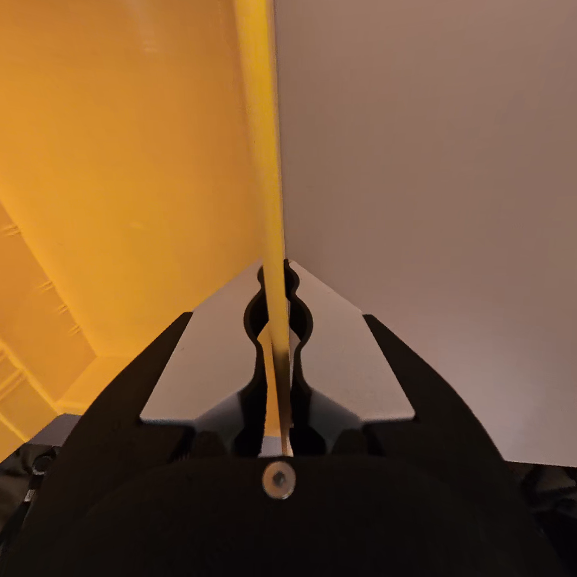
Tell me how far into the scene the point at (397, 171) sits, measured from the camera.
a. 15.7 centimeters
b. 50.0 centimeters
c. 23.1 centimeters
d. 34.0 centimeters
a. 15.7 centimeters
As seen in the photo, which lies farther from the camera: the point at (274, 285) or the point at (404, 501)?
a. the point at (404, 501)
b. the point at (274, 285)
b. the point at (274, 285)
Which of the point at (463, 570) and the point at (4, 71) is at the front, depth-wise?
a. the point at (4, 71)
b. the point at (463, 570)
b. the point at (463, 570)
Estimate depth: the point at (37, 248).
a. 40.8 centimeters
b. 86.0 centimeters
c. 19.4 centimeters
c. 19.4 centimeters
How far apart, point to point, are the point at (463, 570) and the point at (397, 171)?
a. 7.3 centimeters
b. 34.9 centimeters
c. 16.0 centimeters
d. 3.3 centimeters
c. 16.0 centimeters
